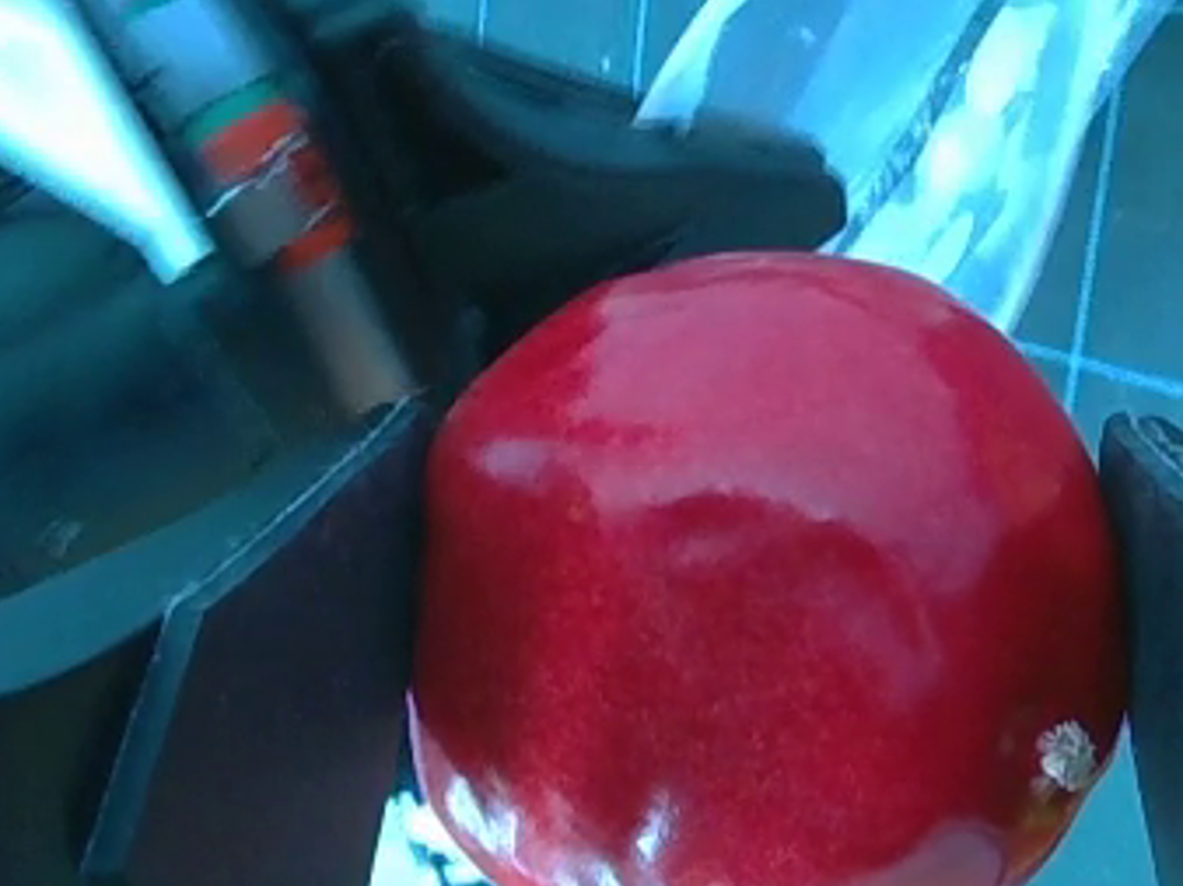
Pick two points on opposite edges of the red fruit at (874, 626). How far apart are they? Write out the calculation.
Real size ≈ 6.5 cm
Opposite edges: (421, 626), (1125, 626)
Apparent size = 1125 − 421 = 704 px
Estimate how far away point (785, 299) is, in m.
0.131
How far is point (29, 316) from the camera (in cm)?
14.8
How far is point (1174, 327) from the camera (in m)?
0.398
